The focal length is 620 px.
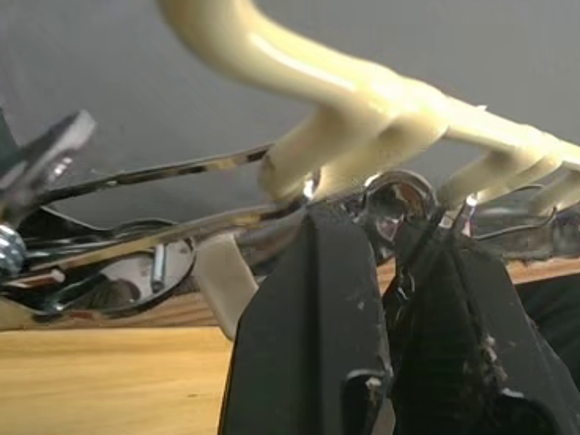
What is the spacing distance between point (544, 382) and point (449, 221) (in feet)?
0.131

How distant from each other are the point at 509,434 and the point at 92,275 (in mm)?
70

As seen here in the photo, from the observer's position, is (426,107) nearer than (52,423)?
Yes

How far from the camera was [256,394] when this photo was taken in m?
0.063

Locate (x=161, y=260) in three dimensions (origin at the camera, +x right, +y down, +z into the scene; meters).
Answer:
(-0.021, 0.007, 0.103)

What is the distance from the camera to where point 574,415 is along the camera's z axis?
0.204ft

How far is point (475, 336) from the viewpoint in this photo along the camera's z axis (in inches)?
2.68

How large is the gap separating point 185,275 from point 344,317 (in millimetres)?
45

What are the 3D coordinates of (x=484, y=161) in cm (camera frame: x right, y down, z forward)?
(3.1, -0.9, 9.7)

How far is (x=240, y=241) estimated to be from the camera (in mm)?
98

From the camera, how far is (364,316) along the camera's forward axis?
0.067 m

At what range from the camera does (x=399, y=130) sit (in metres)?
0.079

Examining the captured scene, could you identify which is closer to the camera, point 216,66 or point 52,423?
point 216,66

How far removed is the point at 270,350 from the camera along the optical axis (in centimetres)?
6.5

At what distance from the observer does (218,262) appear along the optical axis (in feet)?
0.326

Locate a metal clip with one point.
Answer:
[122, 271]
